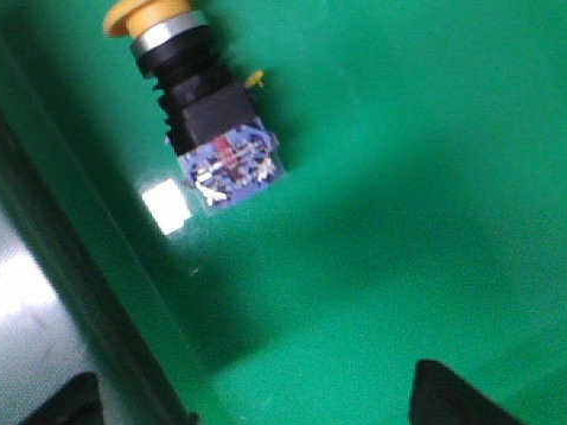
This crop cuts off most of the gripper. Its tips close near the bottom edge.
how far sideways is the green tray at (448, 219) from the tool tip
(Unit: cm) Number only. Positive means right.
7.7
